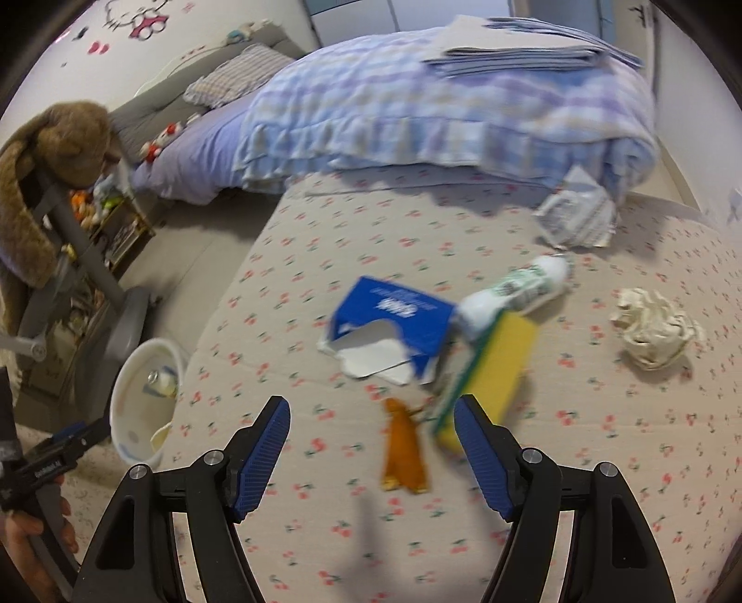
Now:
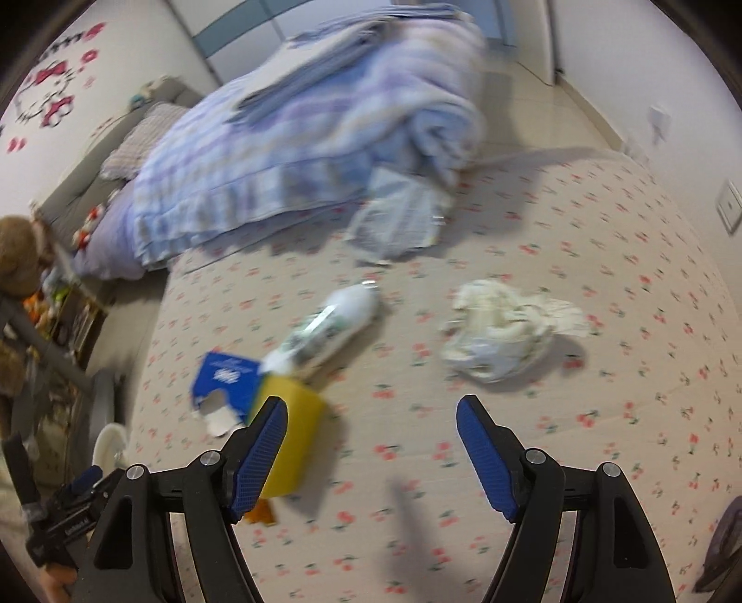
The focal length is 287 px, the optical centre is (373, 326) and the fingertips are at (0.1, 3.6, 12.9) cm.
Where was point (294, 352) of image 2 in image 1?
[510, 298]
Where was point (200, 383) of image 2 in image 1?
[347, 309]
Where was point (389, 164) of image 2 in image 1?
[584, 167]
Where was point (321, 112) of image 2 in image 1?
[533, 96]
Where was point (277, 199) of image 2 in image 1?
[475, 151]
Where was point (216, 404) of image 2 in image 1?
[370, 337]
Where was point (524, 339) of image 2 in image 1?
[679, 340]
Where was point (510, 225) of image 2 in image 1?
[648, 253]
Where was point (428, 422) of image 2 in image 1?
[600, 395]
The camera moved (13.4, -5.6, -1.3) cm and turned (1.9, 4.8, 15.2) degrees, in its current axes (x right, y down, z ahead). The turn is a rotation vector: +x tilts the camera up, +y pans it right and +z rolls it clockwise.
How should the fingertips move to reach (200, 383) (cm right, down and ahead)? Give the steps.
In image 1: (347, 309)
Lens distortion: too large to triangulate
Estimated depth ≈ 24.6 cm
Right of the camera ≈ -17.4 cm
Down from the camera ≈ 5.7 cm
From the fingertips = (right, down, depth) − fingertips = (-17.4, 5.7, 24.6) − (0.1, 3.6, 12.9) = (-17.5, 2.1, 11.7) cm
Between the fingers? no
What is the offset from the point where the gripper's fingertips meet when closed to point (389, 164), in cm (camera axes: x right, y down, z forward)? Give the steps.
In image 1: (584, 167)
Lens distortion: too large to triangulate
Estimated depth ≈ 23.6 cm
Right of the camera ≈ 1.5 cm
Down from the camera ≈ -15.1 cm
From the fingertips = (right, down, depth) − fingertips = (1.5, -15.1, 23.6) − (0.1, 3.6, 12.9) = (1.4, -18.7, 10.7) cm
Between the fingers? no
